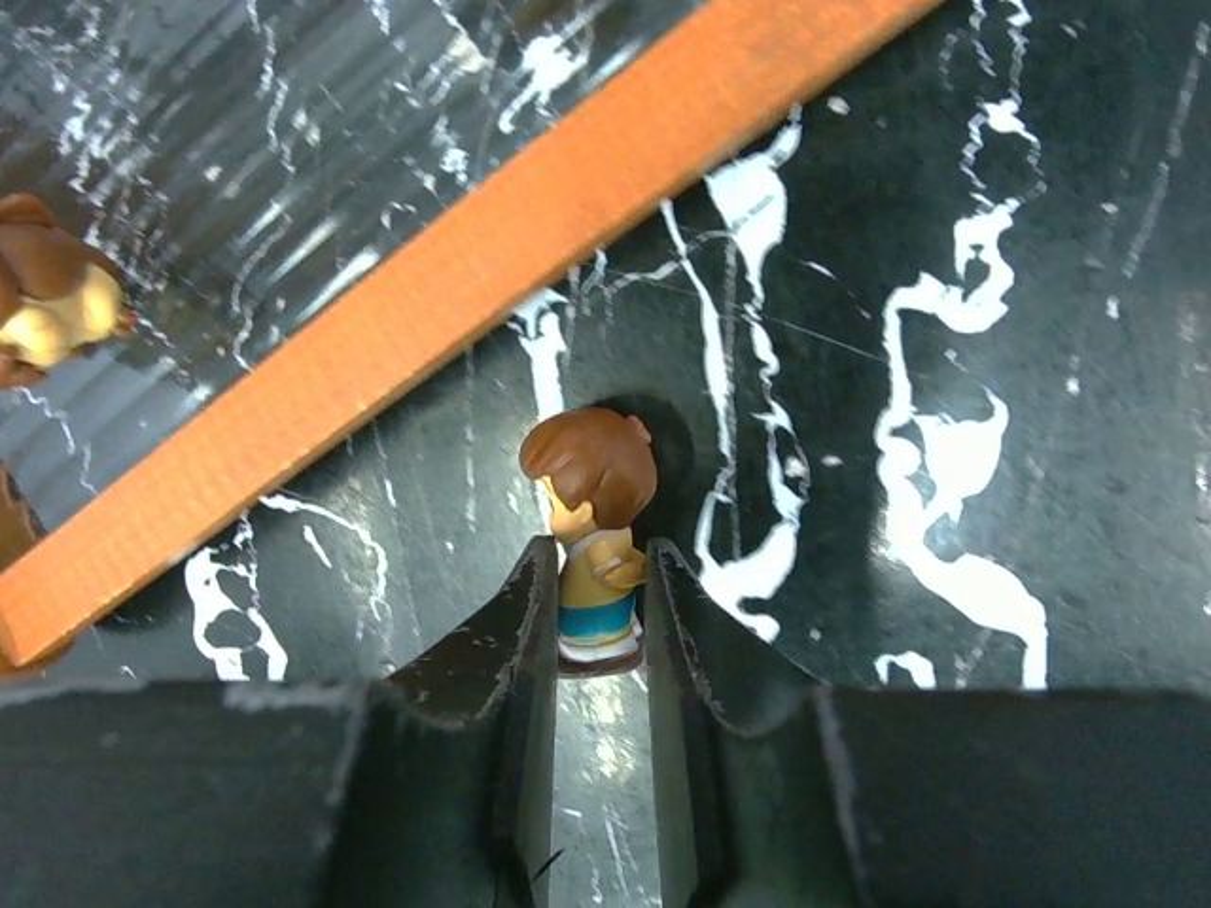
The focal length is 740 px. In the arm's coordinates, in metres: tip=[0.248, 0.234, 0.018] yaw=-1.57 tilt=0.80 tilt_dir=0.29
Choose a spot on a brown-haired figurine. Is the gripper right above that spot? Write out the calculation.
Brown-haired figurine: pixel (591, 454)
Where the gripper would land: (604, 558)
Error right in the picture ≈ 0.001 m
Error up in the picture ≈ 0.022 m
Picture right, in the arm's axes = (cos(yaw), sin(yaw)) = (cos(-1.57), sin(-1.57)) = (0.001, -1.000)
Picture up, in the arm's axes = (-sin(yaw), cos(yaw)) = (1.000, 0.001)
Move = error right * picture right + error up * picture up = 0.001 * (0.001, -1.000) + 0.022 * (1.000, 0.001) = (0.022, -0.001) m
Target = tip + move = (0.248, 0.234) + (0.022, -0.001) = (0.270, 0.233) m
Length of the move = sqrt(0.022^2 + (-0.001)^2) = 0.022 m
Lined up (within 0.02 m)? 0.022 >= 0.02, so no
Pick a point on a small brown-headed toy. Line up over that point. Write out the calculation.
Small brown-headed toy: pixel (61, 284)
Where the gripper would land: (604, 558)
Error right in the picture ≈ -0.095 m
Error up in the picture ≈ 0.054 m
Picture right, in the arm's axes = (cos(yaw), sin(yaw)) = (cos(-1.57), sin(-1.57)) = (0.001, -1.000)
Picture up, in the arm's axes = (-sin(yaw), cos(yaw)) = (1.000, 0.001)
Move = error right * picture right + error up * picture up = -0.095 * (0.001, -1.000) + 0.054 * (1.000, 0.001) = (0.054, 0.095) m
Target = tip + move = (0.248, 0.234) + (0.054, 0.095) = (0.302, 0.329) m
Length of the move = sqrt(0.054^2 + 0.095^2) = 0.109 m
Lined up before moving (within 0.02 m)? 0.109 >= 0.02, so no
